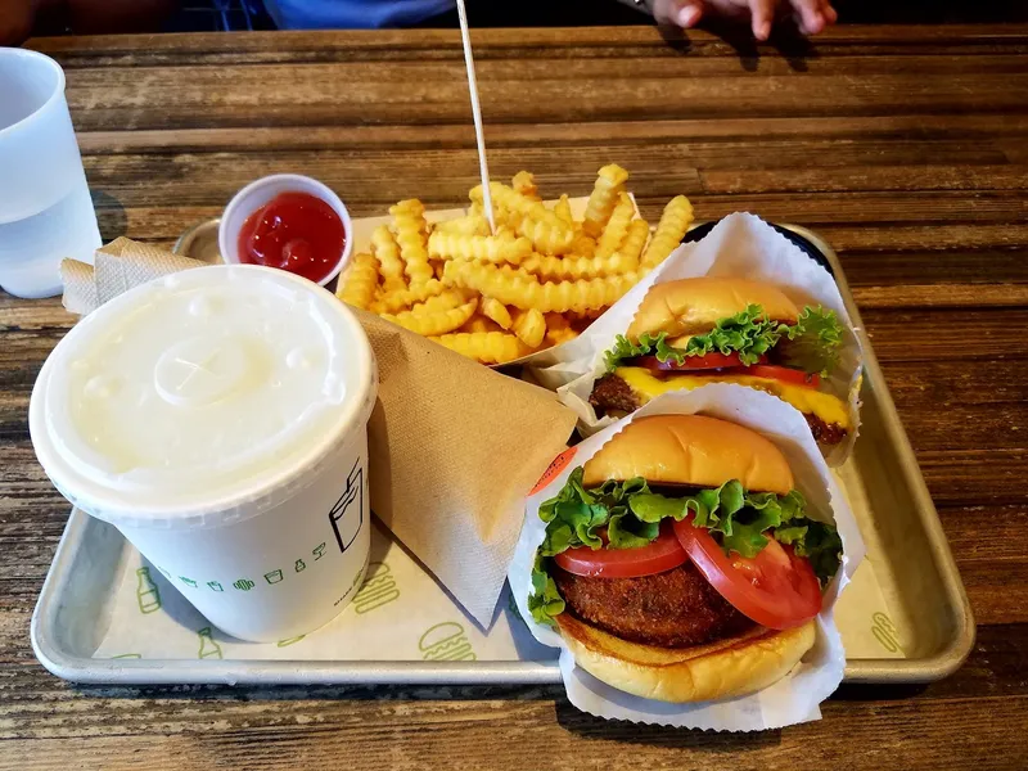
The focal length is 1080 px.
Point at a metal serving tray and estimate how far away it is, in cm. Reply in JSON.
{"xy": [868, 629], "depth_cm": 38.2}
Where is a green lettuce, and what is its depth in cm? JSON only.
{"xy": [652, 508], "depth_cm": 34.0}
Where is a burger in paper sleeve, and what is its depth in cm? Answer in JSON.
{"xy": [685, 560], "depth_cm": 35.1}
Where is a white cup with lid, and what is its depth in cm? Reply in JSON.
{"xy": [222, 440], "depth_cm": 29.7}
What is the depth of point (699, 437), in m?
0.36
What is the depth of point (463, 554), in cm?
37.3
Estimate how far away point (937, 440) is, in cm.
44.4
